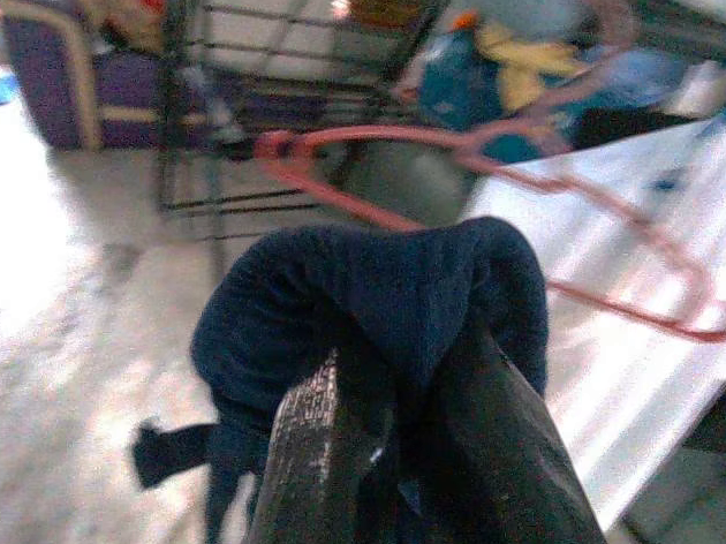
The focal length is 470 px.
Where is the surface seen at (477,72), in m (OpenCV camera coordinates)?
(0.244, -0.425, 0.990)

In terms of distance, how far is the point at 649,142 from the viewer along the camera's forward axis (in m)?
0.402

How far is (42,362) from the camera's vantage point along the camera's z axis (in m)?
0.888

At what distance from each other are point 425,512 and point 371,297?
1.20 inches

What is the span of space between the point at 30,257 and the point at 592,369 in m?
1.195

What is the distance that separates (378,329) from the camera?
0.223 ft

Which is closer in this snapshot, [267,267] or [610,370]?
[267,267]

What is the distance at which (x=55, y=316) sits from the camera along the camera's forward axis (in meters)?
0.978

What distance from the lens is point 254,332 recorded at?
9.4 cm

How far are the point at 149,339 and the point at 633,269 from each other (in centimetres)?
89.9

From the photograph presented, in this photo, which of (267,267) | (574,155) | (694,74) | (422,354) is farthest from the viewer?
(694,74)

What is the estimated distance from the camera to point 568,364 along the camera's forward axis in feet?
1.657

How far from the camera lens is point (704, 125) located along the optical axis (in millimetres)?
381

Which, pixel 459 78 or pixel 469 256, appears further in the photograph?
pixel 459 78

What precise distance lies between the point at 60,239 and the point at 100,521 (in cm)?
74.9

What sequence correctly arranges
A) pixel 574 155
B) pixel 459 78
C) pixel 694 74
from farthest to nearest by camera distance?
pixel 459 78
pixel 694 74
pixel 574 155

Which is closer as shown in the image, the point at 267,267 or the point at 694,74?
the point at 267,267

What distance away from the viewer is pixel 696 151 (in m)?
0.390

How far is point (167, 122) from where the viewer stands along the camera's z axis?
102.8 centimetres

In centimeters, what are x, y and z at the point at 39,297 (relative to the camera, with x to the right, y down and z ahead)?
(-69.6, 5.6, 100.5)

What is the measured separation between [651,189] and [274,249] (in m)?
0.434

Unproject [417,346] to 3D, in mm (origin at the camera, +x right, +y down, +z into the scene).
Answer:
(8, 10, 66)

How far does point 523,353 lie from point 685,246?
0.423m
